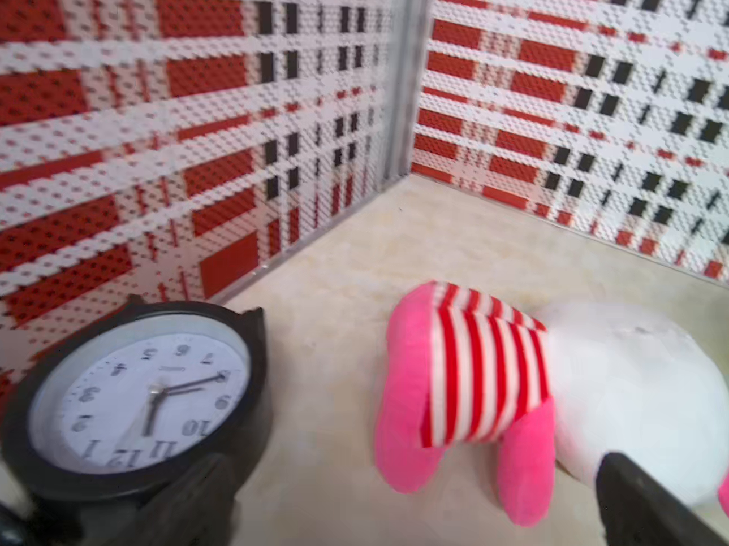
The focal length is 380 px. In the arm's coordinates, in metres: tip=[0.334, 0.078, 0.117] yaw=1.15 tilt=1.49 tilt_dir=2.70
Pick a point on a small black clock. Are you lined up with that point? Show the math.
Small black clock: pixel (139, 399)
Going straight down, the gripper lands: below the picture
Gap right in the picture ≈ -0.120 m
Gap up in the picture ≈ 0.069 m
Picture right, in the arm's axes = (cos(yaw), sin(yaw)) = (cos(1.15), sin(1.15)) = (0.408, 0.913)
Picture up, in the arm's axes = (-sin(yaw), cos(yaw)) = (-0.913, 0.408)
Move = gap right × picture right + gap up × picture up = -0.120 × (0.408, 0.913) + 0.069 × (-0.913, 0.408) = (-0.112, -0.081) m
Target = tip + move = (0.334, 0.078) + (-0.112, -0.081) = (0.222, -0.003) m
Distance to move = √((-0.112)² + (-0.081)²) = 0.138 m
Lined up (within 0.02 m)? 0.138 ≥ 0.02, so no
